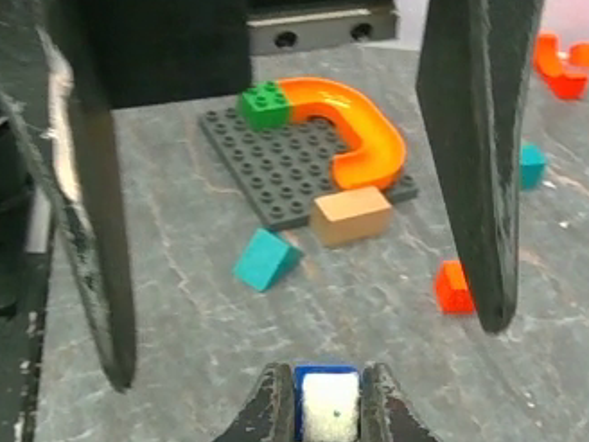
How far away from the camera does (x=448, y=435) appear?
1.447ft

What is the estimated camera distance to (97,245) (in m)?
0.151

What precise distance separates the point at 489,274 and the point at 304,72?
54.5 centimetres

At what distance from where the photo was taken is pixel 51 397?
0.422 meters

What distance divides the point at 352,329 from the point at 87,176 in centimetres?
35.6

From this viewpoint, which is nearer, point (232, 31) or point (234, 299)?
point (232, 31)

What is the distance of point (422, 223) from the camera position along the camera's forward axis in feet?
1.878

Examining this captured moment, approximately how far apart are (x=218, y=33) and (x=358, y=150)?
1.345 feet

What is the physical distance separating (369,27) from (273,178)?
1.188 feet

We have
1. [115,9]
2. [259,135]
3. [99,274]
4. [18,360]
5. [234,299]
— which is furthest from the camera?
[259,135]

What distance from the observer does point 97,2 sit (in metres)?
0.177

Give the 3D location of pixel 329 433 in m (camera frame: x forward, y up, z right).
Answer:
(0.123, -0.035, 0.006)

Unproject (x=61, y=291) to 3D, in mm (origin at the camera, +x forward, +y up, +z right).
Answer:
(475, -44, -140)

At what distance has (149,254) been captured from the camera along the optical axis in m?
0.509

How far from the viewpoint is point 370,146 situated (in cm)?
58.4

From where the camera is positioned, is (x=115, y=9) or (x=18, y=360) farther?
(x=18, y=360)

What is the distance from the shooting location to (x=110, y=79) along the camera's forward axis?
193 mm

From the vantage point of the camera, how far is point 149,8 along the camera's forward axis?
0.180 m

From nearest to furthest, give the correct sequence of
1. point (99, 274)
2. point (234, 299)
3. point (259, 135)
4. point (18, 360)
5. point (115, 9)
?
point (99, 274)
point (115, 9)
point (18, 360)
point (234, 299)
point (259, 135)

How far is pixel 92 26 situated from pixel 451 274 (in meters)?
0.365

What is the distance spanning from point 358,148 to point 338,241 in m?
0.089

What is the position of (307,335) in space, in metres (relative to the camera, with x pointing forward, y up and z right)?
(0.480, -0.071, 0.009)
